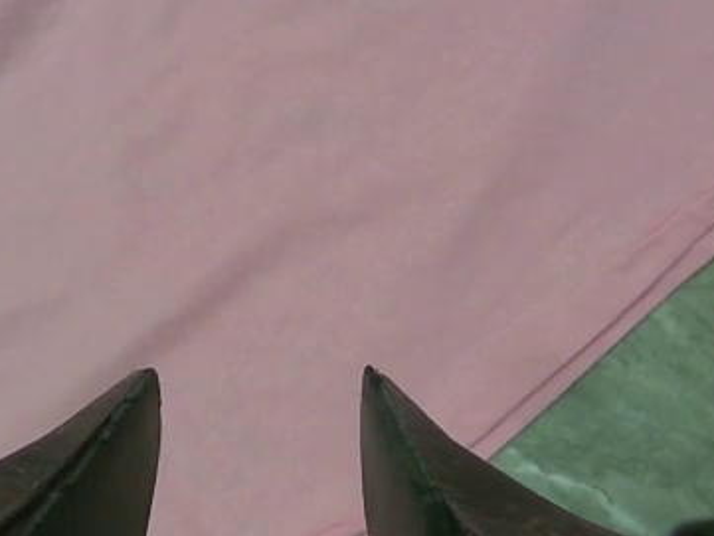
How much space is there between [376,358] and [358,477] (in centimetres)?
4.5

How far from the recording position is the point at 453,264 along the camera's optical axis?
0.285 m

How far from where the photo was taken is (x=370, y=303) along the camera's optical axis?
0.289m

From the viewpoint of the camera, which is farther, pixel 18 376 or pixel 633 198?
pixel 18 376

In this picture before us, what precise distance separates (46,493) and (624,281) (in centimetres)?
22.9

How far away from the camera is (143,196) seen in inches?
12.00

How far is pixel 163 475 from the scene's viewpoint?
301 mm

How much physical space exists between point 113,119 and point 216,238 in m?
0.065

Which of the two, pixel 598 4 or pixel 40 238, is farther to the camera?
pixel 40 238

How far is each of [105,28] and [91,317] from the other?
0.384 feet

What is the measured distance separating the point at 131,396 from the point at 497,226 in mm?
184

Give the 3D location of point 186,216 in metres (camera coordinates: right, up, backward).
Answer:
(-0.067, 0.020, -0.301)

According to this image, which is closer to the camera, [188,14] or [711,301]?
[711,301]

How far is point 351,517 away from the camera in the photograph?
0.288 m

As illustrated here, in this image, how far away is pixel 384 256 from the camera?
0.289m

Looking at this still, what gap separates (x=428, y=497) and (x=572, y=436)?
8.07 inches

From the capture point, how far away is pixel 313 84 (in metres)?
0.295

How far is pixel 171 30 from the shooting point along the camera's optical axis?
305 mm

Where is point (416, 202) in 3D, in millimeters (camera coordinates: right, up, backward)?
(21, 24, -287)

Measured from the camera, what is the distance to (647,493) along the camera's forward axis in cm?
27.3

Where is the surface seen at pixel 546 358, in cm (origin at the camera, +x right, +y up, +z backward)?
(6.6, -3.2, -27.8)
